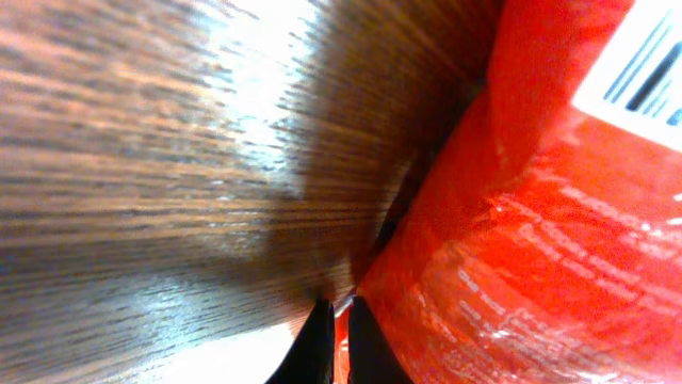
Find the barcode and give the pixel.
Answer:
[639,69]

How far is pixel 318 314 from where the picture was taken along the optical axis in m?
0.080
